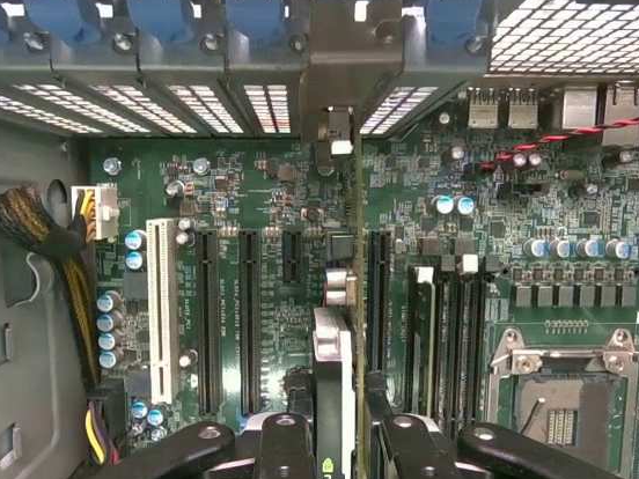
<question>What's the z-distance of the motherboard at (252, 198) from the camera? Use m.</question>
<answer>0.216 metres.</answer>
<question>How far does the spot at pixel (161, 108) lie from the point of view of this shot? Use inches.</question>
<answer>5.8 inches.</answer>
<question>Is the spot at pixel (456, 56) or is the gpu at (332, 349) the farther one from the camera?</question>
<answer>The gpu at (332, 349).</answer>
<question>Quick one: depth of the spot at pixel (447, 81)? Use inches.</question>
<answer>4.6 inches.</answer>
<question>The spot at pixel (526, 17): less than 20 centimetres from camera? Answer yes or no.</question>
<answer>Yes.</answer>
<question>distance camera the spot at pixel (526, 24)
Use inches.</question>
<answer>5.3 inches.</answer>
